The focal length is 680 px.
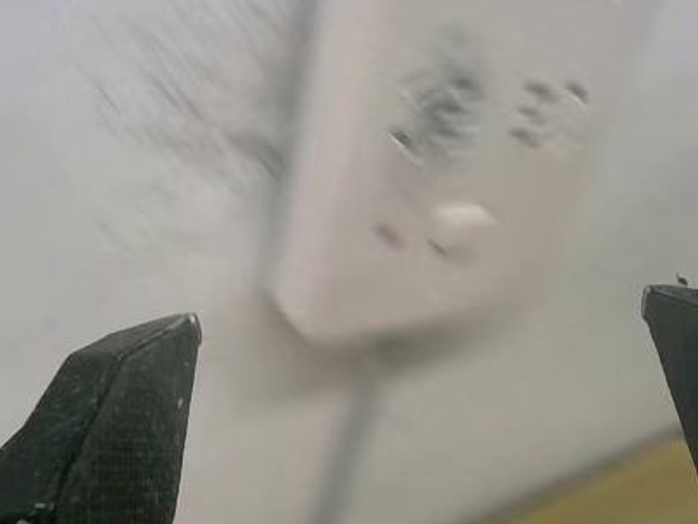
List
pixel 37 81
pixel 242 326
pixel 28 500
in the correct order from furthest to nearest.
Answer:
pixel 242 326 → pixel 37 81 → pixel 28 500

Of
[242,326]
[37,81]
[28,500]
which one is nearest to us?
[28,500]

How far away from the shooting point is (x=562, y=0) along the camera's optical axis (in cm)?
16.3

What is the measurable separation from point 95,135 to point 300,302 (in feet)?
0.21

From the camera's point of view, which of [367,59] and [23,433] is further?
[367,59]

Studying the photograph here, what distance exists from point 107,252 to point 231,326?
1.67 inches

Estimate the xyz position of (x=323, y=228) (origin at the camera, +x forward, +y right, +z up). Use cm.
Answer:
(16.8, -0.6, 0.8)

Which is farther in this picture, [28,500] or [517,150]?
[517,150]

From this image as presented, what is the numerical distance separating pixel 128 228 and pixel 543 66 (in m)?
0.11

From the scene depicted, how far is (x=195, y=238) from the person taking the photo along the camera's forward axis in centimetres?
17.9

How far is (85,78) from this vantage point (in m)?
0.15

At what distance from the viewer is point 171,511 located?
3.37 inches

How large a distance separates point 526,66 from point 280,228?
75mm

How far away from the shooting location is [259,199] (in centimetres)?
18.0

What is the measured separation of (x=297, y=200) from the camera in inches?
6.84

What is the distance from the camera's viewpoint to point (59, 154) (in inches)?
6.07

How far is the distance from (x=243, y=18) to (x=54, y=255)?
7.2 centimetres

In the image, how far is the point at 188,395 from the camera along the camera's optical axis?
0.325ft

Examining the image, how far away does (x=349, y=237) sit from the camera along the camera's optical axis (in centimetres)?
17.2

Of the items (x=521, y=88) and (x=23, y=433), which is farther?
(x=521, y=88)

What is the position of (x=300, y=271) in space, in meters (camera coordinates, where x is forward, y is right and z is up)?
(0.176, -0.012, -0.003)

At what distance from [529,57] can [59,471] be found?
14.4 cm

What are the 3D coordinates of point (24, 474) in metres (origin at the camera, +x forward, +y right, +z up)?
(0.064, -0.030, -0.020)
